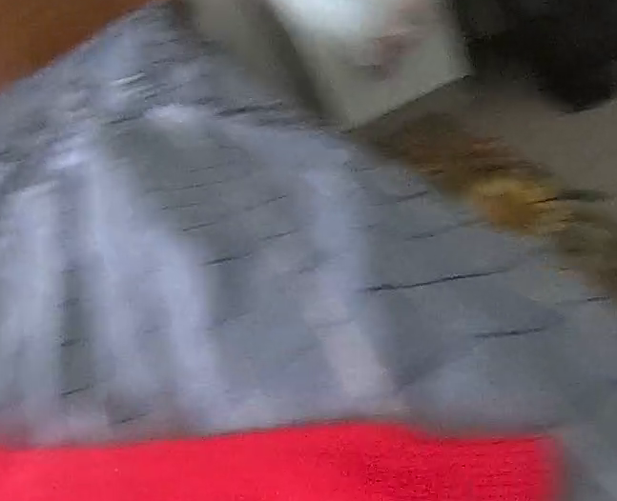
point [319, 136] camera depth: 0.5 m
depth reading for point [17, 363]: 0.4 m
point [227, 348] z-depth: 0.3 m
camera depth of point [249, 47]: 1.8 m
